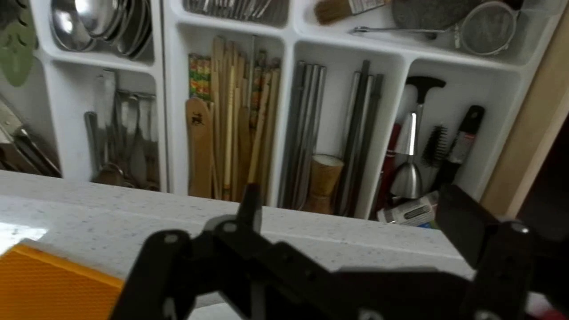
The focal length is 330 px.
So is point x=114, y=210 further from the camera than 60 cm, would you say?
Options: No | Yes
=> No
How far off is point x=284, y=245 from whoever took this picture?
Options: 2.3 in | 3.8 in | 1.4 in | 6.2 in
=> 3.8 in
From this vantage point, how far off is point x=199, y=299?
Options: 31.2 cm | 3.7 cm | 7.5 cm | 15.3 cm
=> 31.2 cm
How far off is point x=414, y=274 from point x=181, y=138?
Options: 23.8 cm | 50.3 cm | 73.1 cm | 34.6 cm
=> 34.6 cm
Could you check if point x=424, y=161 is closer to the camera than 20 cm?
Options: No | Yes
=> No
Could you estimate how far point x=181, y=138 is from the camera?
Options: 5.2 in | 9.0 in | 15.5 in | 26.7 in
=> 15.5 in
